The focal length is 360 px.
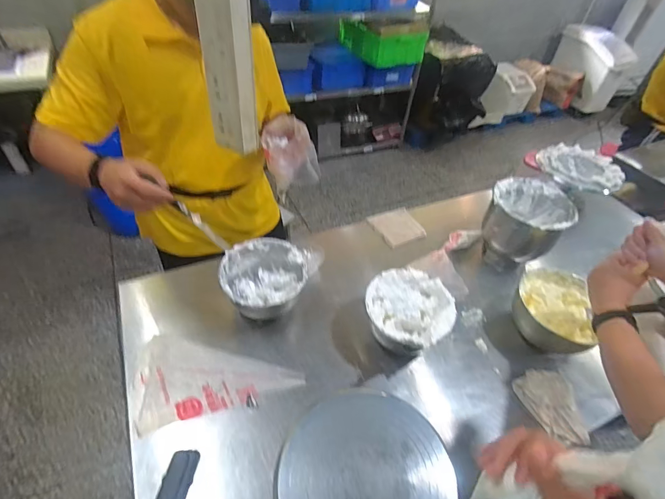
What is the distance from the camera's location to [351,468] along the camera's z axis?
593 millimetres

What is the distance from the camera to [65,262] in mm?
1872

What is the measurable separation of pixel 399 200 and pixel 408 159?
18.88 inches

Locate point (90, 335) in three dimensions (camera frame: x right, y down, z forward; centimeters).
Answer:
(-107.4, 37.9, 161.1)

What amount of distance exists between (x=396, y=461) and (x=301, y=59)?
7.010 feet

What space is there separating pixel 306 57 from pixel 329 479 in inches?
84.63

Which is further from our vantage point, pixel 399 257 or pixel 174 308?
pixel 399 257

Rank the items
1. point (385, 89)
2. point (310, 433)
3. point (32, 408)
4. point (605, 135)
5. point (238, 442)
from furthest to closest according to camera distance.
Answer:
point (385, 89), point (605, 135), point (32, 408), point (238, 442), point (310, 433)

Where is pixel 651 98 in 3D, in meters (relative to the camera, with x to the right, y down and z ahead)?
(1.539, -0.726, 1.751)

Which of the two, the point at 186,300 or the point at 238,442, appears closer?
the point at 238,442

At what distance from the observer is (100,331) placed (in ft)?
5.36

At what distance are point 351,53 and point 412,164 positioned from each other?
0.92 m

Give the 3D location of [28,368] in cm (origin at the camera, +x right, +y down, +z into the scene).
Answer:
(-124.9, 49.0, 149.2)

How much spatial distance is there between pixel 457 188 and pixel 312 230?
1176 mm

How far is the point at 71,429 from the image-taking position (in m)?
1.36

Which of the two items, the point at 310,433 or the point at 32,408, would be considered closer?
the point at 310,433

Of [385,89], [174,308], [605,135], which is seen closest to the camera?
[174,308]

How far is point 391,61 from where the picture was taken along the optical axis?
2.25m

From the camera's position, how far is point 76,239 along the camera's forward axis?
198.3 centimetres

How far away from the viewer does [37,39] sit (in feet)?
6.15

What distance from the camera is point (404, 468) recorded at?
594 millimetres

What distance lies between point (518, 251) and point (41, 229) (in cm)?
235.3

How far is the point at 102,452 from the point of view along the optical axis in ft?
4.30
